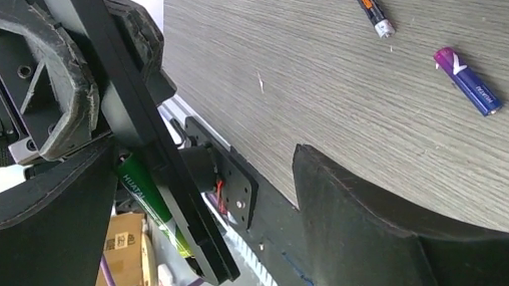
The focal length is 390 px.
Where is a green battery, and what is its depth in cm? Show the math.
Location: (134, 176)
Endpoints: (123, 161), (192, 256)
Apparent size = √((192 - 123)² + (256 - 161)²) = 117 px
True size ≈ 4.2 cm
Distance = focal length · true size / apparent size = 390 · 4.2 / 117 = 14.0 cm
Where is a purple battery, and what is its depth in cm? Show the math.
Location: (482, 96)
Endpoints: (439, 50), (495, 111)
Apparent size = √((495 - 439)² + (111 - 50)²) = 83 px
True size ≈ 4.3 cm
Distance = focal length · true size / apparent size = 390 · 4.3 / 83 = 20.2 cm
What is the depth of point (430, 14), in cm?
23.1
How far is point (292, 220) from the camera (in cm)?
38.3
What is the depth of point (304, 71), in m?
0.344
